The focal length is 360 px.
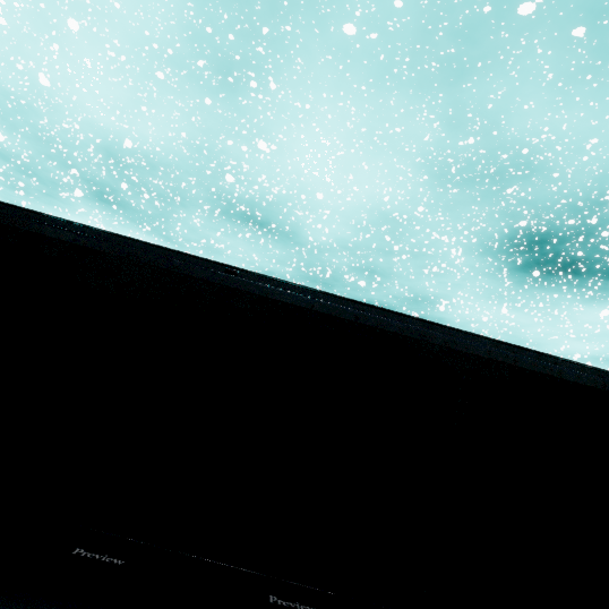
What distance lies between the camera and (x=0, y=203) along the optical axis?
389cm

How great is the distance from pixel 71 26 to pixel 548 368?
7.98 meters

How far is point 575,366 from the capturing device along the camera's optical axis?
388 cm

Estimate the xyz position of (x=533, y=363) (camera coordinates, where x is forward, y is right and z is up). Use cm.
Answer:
(381, 242, -65)

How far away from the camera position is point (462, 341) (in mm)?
3814

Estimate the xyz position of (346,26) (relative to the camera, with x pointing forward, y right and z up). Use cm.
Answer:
(422, 47, 307)

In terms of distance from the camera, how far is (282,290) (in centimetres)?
382

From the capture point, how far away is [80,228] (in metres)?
3.89

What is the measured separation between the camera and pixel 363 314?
12.5ft

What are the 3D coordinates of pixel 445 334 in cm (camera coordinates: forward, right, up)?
(387, 151, -34)

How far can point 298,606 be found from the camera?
4.51 m

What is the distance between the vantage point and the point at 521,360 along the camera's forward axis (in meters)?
3.81

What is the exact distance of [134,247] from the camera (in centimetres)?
388
